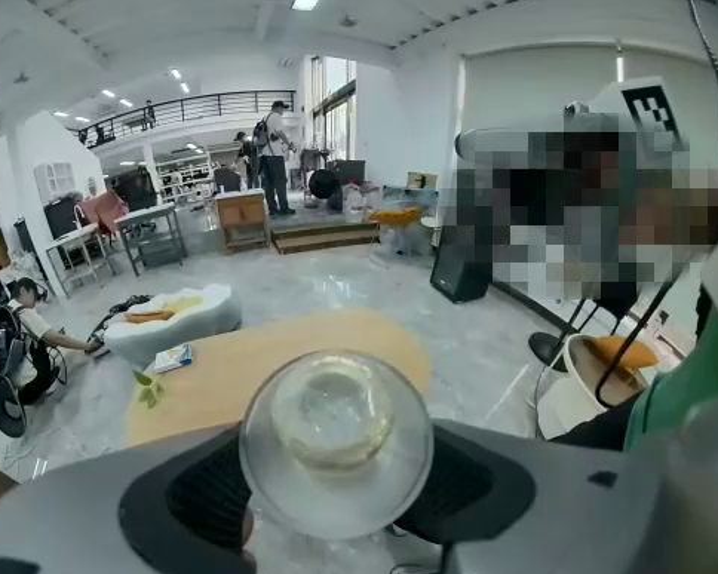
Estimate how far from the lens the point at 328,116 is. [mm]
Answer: about 6010 mm
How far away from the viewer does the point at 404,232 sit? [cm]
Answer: about 294.6 cm
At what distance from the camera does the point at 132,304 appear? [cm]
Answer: about 135.9 cm
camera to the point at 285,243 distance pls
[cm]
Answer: about 296.9 cm
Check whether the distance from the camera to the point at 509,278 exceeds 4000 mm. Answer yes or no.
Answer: no
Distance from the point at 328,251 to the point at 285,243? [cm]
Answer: about 60.7 cm
